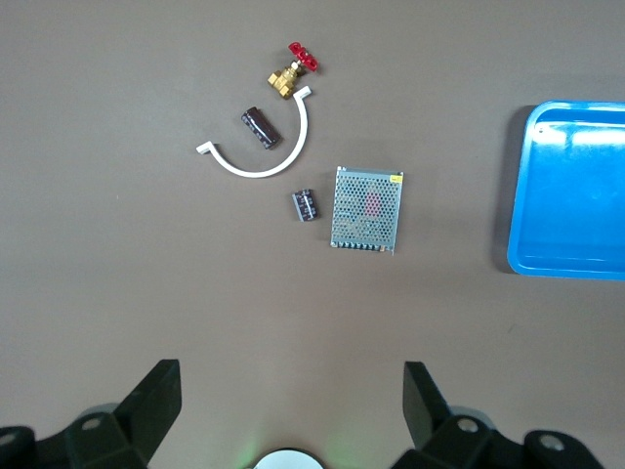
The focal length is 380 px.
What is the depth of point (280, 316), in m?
0.660
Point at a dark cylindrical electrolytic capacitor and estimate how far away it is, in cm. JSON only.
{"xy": [260, 127], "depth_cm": 57.5}
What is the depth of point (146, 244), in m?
0.647
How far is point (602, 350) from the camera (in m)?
0.642
